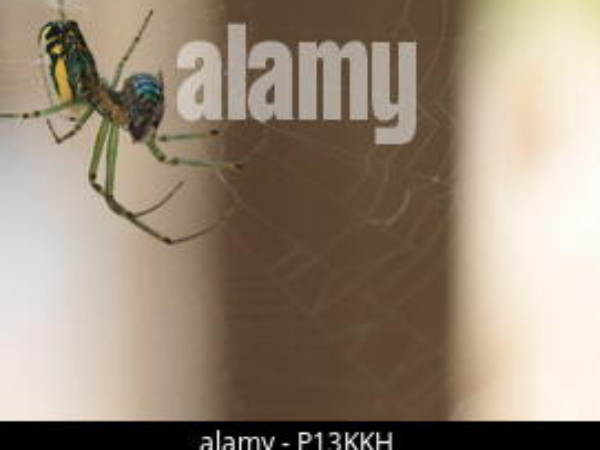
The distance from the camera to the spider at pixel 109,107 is 3.6 inches.
